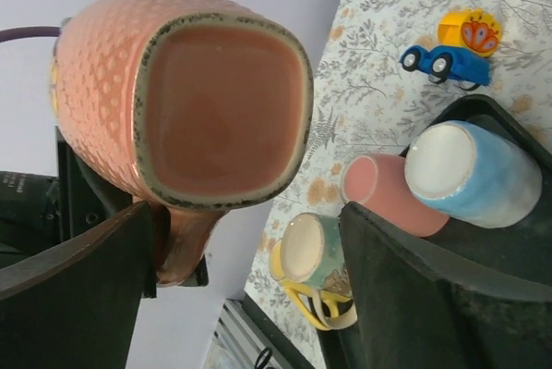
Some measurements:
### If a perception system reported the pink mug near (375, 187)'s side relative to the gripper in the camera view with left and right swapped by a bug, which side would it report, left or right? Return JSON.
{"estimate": "left"}

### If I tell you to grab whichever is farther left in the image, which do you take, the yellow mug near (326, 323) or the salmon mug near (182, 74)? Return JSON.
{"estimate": "the salmon mug"}

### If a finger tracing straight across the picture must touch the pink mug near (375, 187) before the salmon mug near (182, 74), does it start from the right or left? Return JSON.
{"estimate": "right"}

